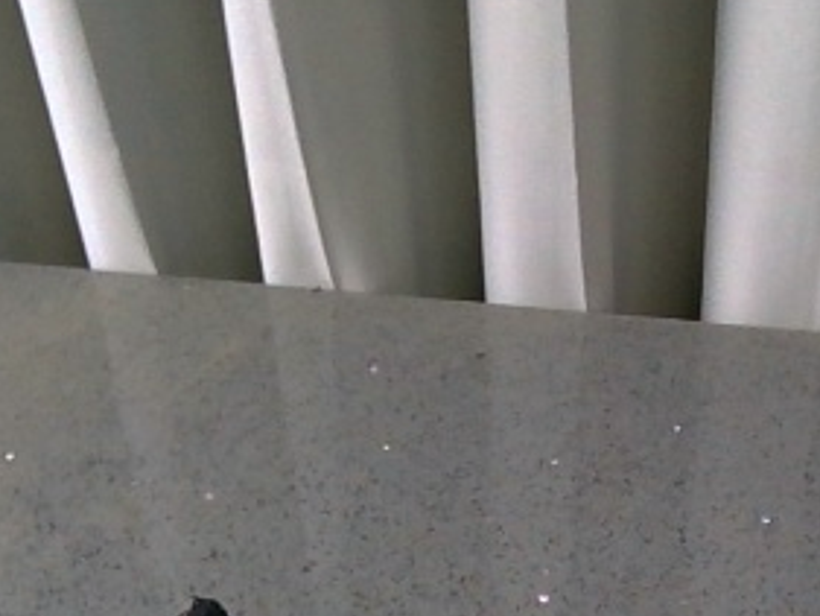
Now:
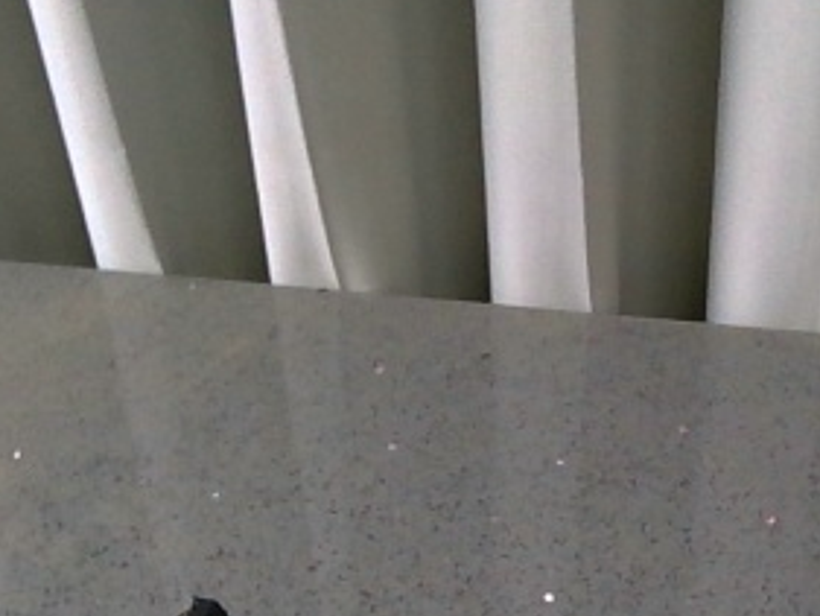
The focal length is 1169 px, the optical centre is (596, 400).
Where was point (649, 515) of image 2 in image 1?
[644, 515]
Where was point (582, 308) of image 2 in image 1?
[577, 306]
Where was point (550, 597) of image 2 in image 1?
[544, 597]
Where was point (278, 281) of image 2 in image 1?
[273, 281]
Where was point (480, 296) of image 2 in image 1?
[475, 295]
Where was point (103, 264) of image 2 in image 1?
[97, 264]
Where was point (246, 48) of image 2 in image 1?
[239, 48]
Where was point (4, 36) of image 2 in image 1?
out of view
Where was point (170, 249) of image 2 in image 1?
[164, 250]
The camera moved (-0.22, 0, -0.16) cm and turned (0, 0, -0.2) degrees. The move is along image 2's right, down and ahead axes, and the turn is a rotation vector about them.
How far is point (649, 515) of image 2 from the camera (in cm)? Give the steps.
Same point in image 1: (644, 515)
Lens distortion: small
Corrected for the turn = (644, 515) rotated by (0, 0, 0.2) degrees = (644, 515)
Disparity in x = 644 - 649 = -5 px, too small to triangulate
Depth: about 52.0 cm
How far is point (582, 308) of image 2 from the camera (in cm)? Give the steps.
Same point in image 1: (577, 306)
Lens distortion: small
Corrected for the turn = (577, 306) rotated by (0, 0, 0.2) degrees = (577, 306)
Disparity in x = 577 - 582 = -5 px, too small to triangulate
Depth: about 68.9 cm
